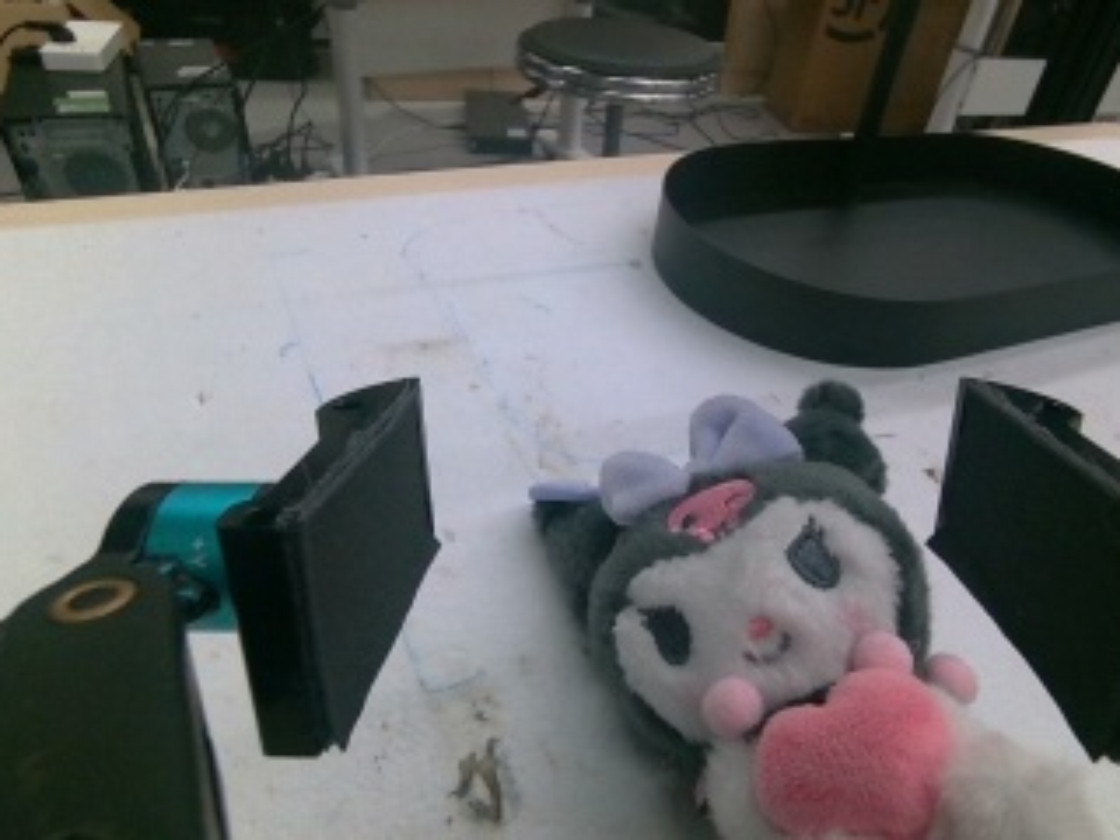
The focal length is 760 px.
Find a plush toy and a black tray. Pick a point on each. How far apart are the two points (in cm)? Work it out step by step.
Plush toy: at (740, 568), depth ≈ 13.8 cm
Black tray: at (883, 253), depth ≈ 37.2 cm
Offset across the image ≈ 15.3 cm
Depth offset = 37.2 − 13.8 = 23.4 cm
Distance = √(offset across the image² + depth offset²) = √(15.3² + 23.4²) = 28.0 cm
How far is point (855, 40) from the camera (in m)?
2.36
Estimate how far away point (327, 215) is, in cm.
34.0
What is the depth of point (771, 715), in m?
0.13
